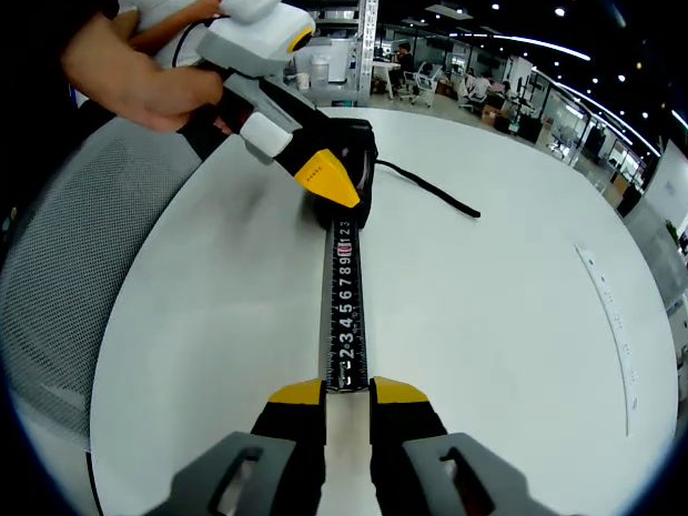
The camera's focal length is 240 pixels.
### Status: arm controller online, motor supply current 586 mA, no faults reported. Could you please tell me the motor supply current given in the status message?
586 mA

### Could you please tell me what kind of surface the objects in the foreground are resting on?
A white tabletop

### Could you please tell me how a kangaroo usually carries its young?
A mother kangaroo carries her young in a pouch on her belly.

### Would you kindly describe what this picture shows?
A gripper with yellow-tipped fingers holds the end of a black tape measure pulled out over a white table, while a person's arm and another yellow-tipped gripper are at the far end, with an office in the background.

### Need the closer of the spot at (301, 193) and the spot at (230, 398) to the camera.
In the comparison between the spot at (301, 193) and the spot at (230, 398), the closer to the camera is the spot at (230, 398).

